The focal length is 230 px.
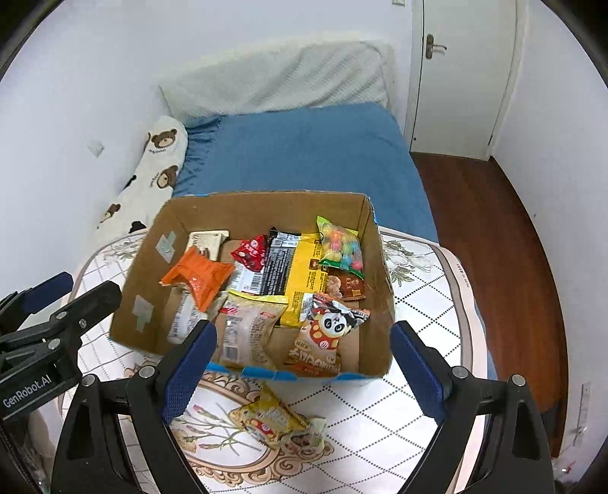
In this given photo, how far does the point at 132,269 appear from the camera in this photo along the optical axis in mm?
266

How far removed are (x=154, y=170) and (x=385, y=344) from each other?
124.6 cm

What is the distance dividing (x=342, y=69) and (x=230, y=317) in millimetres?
1392

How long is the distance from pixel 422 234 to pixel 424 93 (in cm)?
112.7

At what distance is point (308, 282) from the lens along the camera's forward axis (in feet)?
1.027

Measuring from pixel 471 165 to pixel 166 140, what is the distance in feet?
7.092

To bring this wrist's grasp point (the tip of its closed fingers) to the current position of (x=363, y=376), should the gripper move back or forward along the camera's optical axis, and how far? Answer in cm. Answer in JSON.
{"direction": "forward", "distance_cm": 5.1}

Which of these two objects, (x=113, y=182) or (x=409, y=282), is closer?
(x=409, y=282)

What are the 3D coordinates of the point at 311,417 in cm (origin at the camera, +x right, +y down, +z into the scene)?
(1.4, 21.2, 25.8)

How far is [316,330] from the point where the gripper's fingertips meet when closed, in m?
0.162

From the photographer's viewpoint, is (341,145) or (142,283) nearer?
(142,283)

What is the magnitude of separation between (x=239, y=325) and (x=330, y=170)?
78.6 centimetres

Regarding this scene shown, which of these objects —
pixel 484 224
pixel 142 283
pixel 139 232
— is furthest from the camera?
pixel 484 224

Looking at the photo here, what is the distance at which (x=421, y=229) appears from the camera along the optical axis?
2.356 feet

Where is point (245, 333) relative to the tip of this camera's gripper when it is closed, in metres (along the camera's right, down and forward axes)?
(-0.066, 0.054, 0.132)

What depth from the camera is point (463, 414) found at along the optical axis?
0.154 feet

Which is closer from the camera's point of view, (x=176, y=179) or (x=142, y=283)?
(x=142, y=283)

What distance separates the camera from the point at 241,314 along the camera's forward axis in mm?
273

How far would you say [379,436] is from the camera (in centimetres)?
23.1

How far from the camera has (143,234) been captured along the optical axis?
0.491 meters

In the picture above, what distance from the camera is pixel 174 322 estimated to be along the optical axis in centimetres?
28.8

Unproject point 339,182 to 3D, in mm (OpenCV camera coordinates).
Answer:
(147, -277, 858)

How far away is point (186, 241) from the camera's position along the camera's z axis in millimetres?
400

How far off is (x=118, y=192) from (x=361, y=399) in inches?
52.06

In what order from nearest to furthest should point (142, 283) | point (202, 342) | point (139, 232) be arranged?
point (202, 342) → point (142, 283) → point (139, 232)

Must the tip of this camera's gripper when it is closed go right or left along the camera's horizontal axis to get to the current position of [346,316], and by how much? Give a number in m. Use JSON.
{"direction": "right", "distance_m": 0.054}

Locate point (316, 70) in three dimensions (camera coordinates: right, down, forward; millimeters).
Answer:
(89, -1054, 1033)
